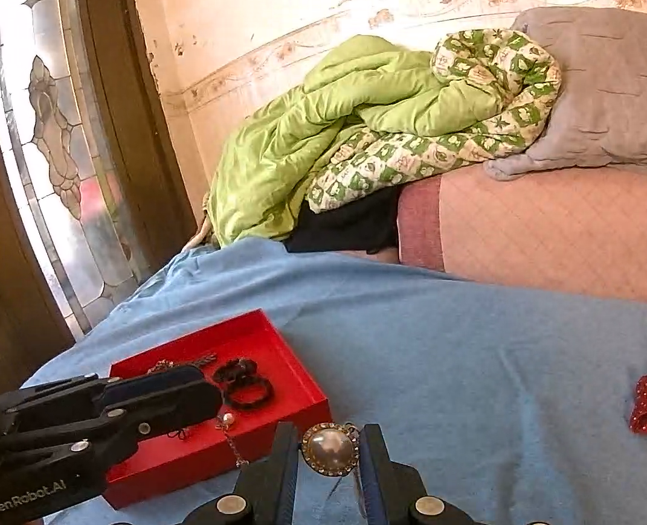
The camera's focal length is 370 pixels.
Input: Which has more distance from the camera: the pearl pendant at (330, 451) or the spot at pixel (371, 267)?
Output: The spot at pixel (371, 267)
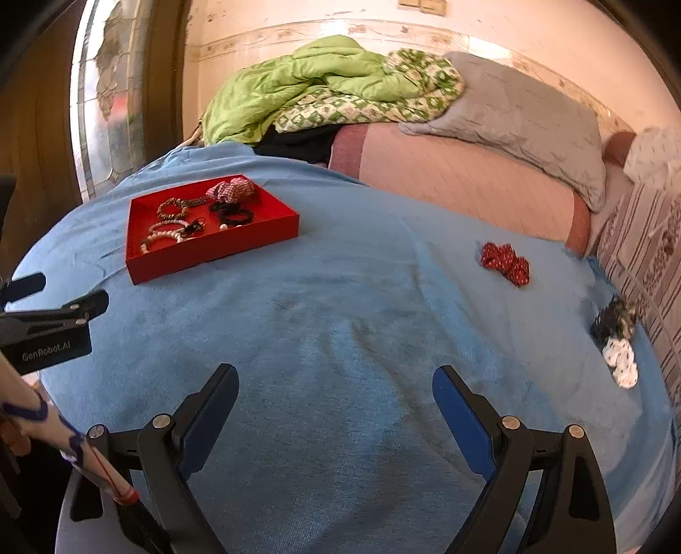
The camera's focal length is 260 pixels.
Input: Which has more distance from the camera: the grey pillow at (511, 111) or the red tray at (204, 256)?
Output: The grey pillow
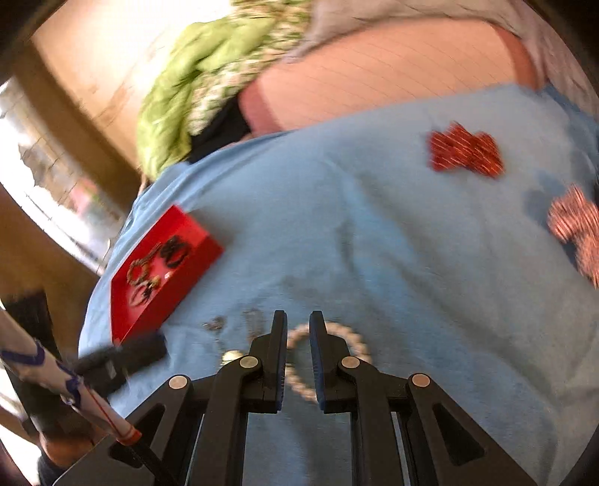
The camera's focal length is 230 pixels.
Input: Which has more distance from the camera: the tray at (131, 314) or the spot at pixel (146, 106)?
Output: The spot at pixel (146, 106)
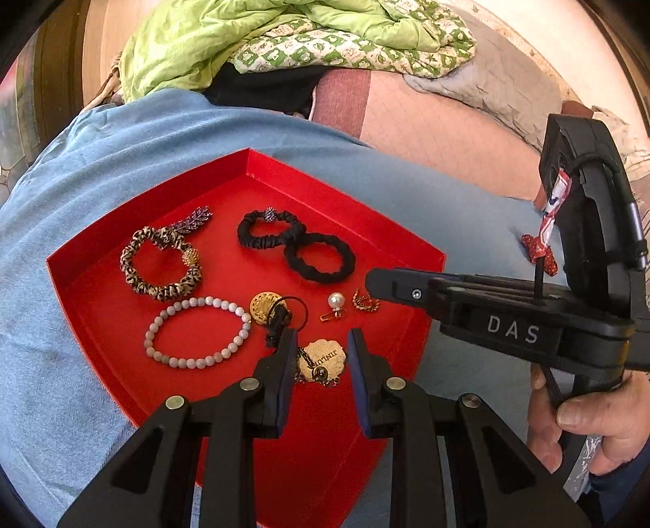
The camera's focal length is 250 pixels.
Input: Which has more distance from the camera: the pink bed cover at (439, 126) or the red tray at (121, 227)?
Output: The pink bed cover
